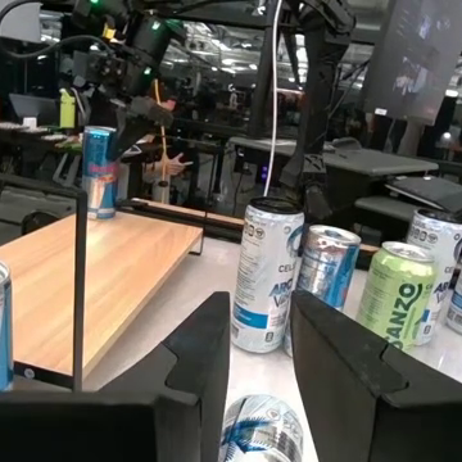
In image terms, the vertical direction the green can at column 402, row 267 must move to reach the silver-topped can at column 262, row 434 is down.
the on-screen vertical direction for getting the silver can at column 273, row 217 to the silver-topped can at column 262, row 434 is down
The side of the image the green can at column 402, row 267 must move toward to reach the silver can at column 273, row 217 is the left.
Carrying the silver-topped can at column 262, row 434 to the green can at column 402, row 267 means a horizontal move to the right in the frame.
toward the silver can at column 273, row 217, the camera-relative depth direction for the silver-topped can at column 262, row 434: farther
